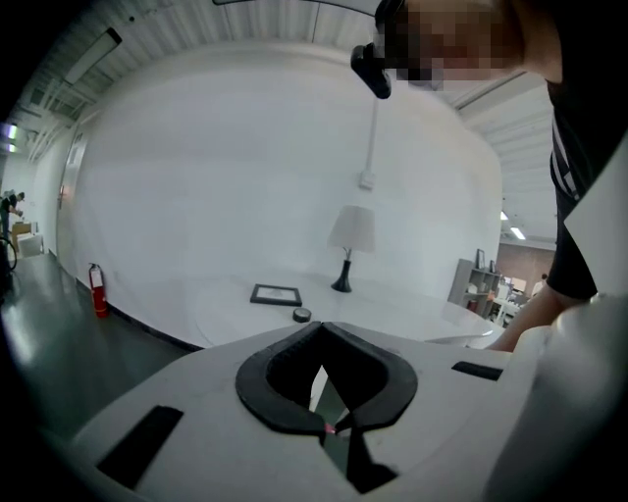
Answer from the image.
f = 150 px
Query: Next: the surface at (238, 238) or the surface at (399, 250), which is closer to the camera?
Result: surface at (238, 238)
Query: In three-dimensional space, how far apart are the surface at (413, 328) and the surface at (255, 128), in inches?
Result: 46.5
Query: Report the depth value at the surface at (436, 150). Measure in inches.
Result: 32.9
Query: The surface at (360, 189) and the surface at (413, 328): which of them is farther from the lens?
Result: surface at (360, 189)
